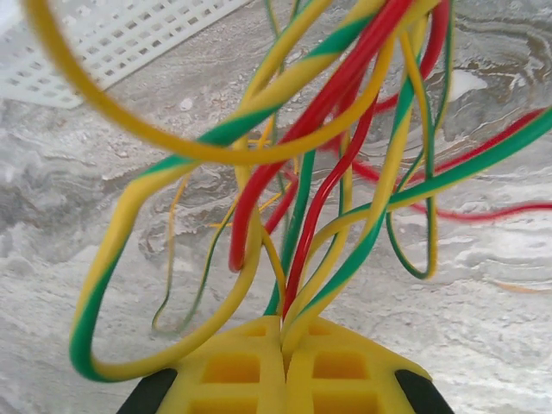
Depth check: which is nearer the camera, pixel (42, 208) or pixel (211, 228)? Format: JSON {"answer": "pixel (211, 228)"}
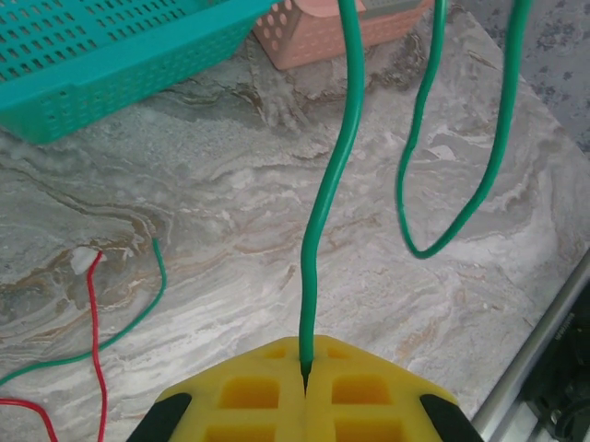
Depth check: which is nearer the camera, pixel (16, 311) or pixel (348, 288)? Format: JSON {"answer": "pixel (16, 311)"}
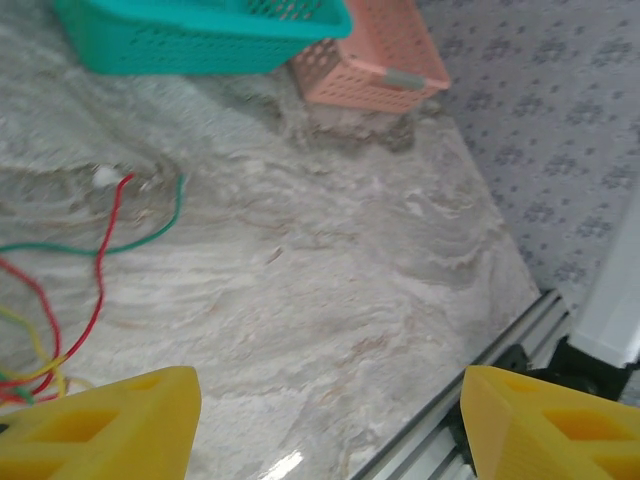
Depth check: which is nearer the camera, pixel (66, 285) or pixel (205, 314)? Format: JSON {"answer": "pixel (66, 285)"}
